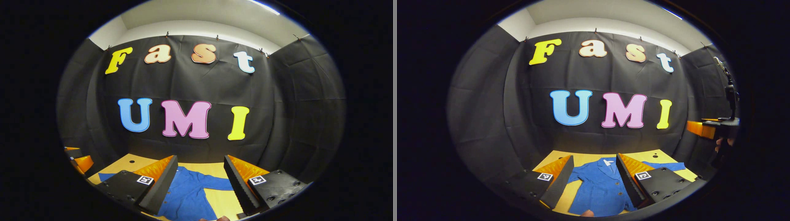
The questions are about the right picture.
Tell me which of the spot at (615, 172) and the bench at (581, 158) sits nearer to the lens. Going with the spot at (615, 172).
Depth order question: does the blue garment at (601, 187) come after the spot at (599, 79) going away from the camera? No.
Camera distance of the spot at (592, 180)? That's 44.4 centimeters.
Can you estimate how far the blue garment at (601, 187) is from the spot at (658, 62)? About 122.9 centimeters.
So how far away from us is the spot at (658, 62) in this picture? About 69.1 centimeters from the camera.
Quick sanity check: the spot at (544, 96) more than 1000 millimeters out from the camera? No.
